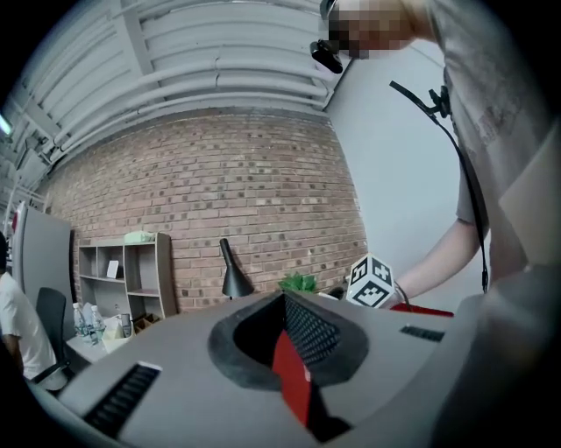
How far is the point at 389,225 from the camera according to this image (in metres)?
0.789

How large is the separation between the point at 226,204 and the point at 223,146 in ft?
1.612

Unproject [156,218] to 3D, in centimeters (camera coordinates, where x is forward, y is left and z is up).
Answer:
(69.3, 82.3, 4.3)

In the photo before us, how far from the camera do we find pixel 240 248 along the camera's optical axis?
77.6cm

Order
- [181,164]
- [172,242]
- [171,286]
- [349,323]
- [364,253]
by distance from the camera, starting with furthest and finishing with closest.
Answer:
[364,253]
[181,164]
[172,242]
[171,286]
[349,323]

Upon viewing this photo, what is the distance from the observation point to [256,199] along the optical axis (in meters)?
0.858

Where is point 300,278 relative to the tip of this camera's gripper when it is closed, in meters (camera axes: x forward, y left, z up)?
(0.591, -0.102, -0.247)

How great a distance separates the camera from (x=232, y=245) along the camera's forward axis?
0.770 meters

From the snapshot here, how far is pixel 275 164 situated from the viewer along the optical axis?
0.947 metres

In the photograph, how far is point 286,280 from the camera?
0.690m

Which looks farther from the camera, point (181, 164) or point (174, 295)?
point (181, 164)

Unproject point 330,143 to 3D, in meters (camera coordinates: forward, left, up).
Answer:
(1.127, -0.481, 0.786)

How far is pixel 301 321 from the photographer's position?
0.260 feet

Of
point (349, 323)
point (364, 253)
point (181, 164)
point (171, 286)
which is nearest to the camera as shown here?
point (349, 323)

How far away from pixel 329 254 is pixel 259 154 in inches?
35.39

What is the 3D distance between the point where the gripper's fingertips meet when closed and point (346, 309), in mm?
52

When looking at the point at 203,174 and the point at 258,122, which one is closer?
the point at 203,174

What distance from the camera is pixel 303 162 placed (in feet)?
3.300

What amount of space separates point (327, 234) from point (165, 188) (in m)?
1.199

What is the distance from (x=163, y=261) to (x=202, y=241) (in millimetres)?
259

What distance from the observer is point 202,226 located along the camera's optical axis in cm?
75.4

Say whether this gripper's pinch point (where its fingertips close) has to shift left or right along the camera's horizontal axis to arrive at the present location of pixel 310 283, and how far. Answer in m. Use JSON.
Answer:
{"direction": "right", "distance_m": 0.155}

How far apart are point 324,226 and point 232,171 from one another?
0.758m

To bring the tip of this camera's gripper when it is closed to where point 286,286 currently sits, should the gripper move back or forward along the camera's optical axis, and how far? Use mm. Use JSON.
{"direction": "forward", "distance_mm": 564}

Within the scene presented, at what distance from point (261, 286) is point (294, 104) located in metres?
1.795

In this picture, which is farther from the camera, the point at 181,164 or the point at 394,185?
the point at 181,164

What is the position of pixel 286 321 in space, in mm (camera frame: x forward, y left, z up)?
(98, -5, -83)
